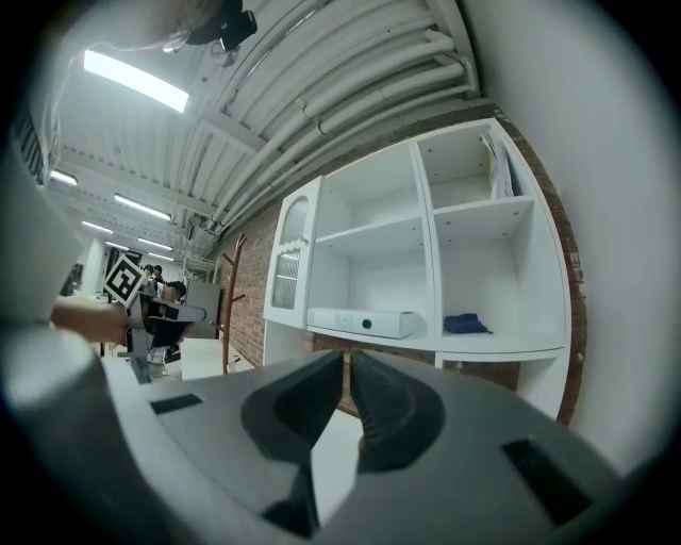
Need the closer of the surface at (283, 133) and the surface at (403, 263) to the camera. the surface at (403, 263)
Depth estimate for the surface at (439, 231), please. 0.434 meters
Distance from the surface at (283, 133) to the surface at (403, 263)? 1.278 meters
How far is the surface at (268, 165) from me, looking through this camera? 1.429 meters
Depth to the surface at (211, 344), please. 1.538 meters
Straight-line distance, the surface at (268, 165) to the surface at (439, 231)? 1.778 meters
I need to know which is nearer the camera, the surface at (410, 295) or the surface at (248, 366). the surface at (410, 295)
